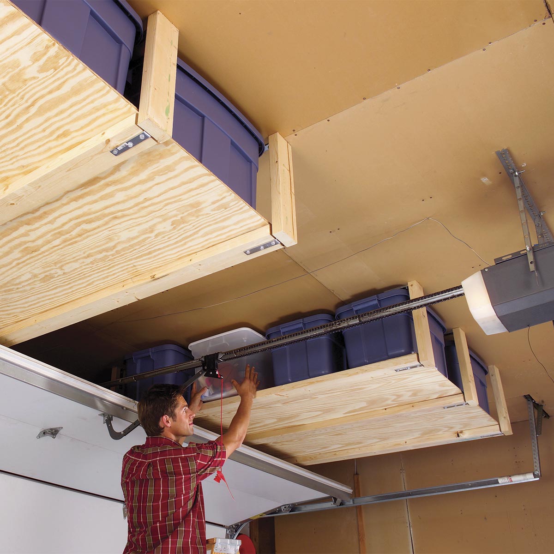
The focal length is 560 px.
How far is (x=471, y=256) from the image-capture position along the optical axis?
262cm

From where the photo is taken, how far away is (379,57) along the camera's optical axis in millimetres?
1774

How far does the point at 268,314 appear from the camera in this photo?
307cm

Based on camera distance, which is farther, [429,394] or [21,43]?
[429,394]

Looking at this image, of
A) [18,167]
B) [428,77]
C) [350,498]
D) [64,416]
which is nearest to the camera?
[18,167]

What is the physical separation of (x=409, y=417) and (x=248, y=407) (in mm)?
1032

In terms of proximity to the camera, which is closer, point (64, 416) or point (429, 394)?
point (64, 416)

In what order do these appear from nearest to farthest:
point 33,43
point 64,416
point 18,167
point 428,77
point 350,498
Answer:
point 33,43, point 18,167, point 428,77, point 64,416, point 350,498

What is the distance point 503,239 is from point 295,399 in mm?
1270

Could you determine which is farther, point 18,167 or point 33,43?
point 18,167

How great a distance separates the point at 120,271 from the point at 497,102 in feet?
4.70

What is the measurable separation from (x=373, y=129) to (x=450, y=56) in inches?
13.8

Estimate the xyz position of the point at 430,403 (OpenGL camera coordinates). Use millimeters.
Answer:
(800, -656, -2920)

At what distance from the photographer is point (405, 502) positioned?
440 cm

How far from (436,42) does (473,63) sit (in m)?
0.15

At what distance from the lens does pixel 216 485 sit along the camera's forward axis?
328 cm

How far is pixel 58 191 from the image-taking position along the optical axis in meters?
1.59

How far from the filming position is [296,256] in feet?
8.52

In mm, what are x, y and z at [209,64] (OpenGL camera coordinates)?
(-217, 688, -1819)

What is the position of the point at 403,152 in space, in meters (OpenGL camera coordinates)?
(0.47, 0.46, -2.08)

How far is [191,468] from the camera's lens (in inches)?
79.9

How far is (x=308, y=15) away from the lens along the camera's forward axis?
1657mm

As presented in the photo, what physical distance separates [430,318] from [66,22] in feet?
6.98
